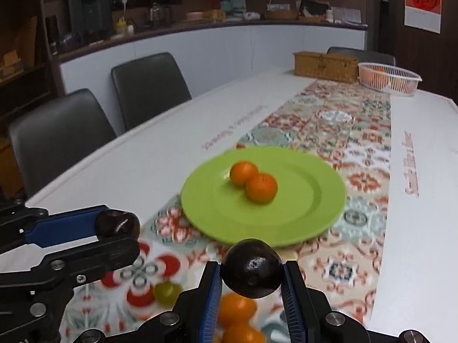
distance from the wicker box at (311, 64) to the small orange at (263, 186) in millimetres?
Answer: 839
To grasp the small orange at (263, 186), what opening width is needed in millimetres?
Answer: 40
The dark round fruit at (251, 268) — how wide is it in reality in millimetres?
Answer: 27
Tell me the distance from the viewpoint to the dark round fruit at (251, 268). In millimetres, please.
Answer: 109
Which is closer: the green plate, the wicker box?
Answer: green plate
